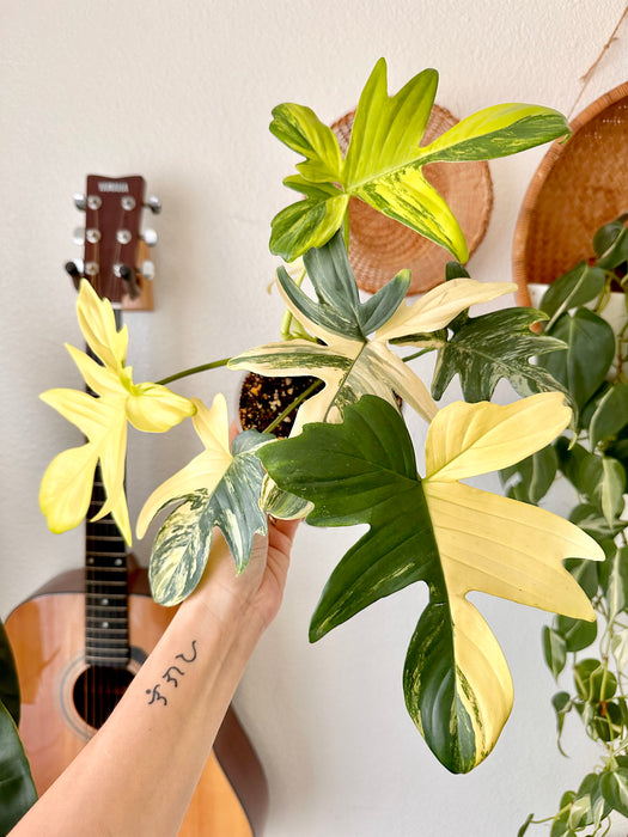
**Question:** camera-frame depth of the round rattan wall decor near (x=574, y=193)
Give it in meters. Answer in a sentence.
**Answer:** It's roughly 1.064 metres from the lens.

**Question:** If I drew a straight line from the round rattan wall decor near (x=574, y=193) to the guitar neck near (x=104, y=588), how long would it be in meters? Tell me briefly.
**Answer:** Roughly 0.824 metres.

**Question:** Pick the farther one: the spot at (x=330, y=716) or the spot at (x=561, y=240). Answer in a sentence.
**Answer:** The spot at (x=330, y=716) is further away.

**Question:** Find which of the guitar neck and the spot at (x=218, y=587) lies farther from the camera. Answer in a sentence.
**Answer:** The guitar neck is deeper.

